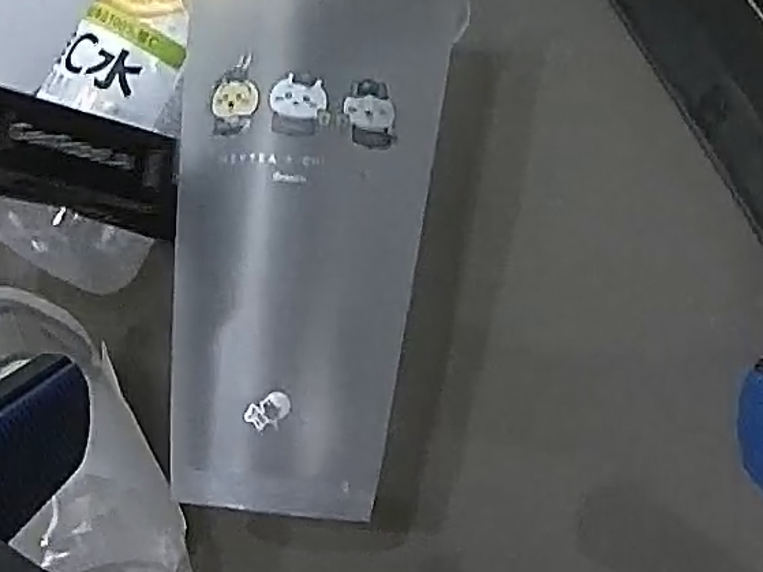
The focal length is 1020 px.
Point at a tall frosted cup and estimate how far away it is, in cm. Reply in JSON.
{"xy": [324, 27], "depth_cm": 24.4}
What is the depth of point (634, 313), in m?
0.24
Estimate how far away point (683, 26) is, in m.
0.27
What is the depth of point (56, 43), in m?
0.41
